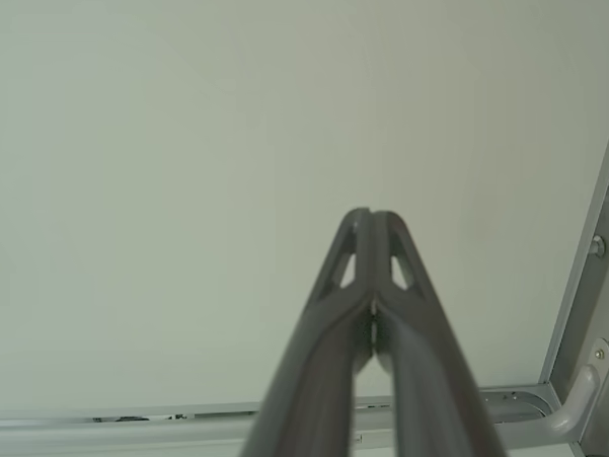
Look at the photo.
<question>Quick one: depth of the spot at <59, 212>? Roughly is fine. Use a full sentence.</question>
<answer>The spot at <59, 212> sits 71 cm from the camera.</answer>
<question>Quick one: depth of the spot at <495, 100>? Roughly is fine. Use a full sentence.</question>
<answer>The spot at <495, 100> sits 62 cm from the camera.</answer>
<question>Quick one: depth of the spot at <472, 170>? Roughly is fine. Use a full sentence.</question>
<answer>The spot at <472, 170> sits 68 cm from the camera.</answer>
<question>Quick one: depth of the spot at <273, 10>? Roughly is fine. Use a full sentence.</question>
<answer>The spot at <273, 10> sits 57 cm from the camera.</answer>
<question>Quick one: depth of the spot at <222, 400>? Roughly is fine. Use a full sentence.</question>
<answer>The spot at <222, 400> sits 93 cm from the camera.</answer>
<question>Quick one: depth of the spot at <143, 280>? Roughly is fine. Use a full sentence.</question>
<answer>The spot at <143, 280> sits 78 cm from the camera.</answer>
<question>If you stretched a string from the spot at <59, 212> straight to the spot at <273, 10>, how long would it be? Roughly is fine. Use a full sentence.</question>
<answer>The distance separating the spot at <59, 212> and the spot at <273, 10> is roughly 40 cm.</answer>
